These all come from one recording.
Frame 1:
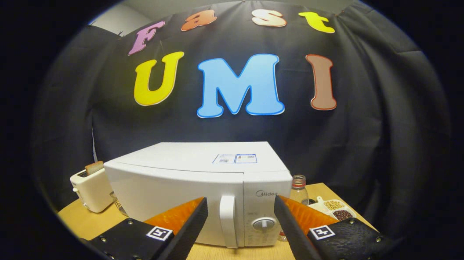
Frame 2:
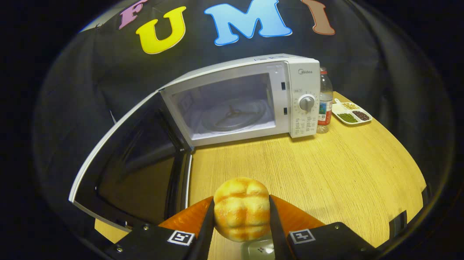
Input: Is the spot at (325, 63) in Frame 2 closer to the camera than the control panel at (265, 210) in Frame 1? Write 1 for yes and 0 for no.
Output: 0
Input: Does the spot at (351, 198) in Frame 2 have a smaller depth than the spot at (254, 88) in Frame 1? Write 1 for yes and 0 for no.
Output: 1
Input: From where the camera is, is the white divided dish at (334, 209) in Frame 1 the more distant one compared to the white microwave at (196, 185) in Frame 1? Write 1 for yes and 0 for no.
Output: 1
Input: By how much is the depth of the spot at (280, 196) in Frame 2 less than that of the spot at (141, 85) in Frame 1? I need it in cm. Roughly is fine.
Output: 37 cm
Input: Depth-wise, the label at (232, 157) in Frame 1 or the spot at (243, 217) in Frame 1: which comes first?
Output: The spot at (243, 217) in Frame 1
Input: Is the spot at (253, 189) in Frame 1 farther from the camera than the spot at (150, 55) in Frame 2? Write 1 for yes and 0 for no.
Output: 0
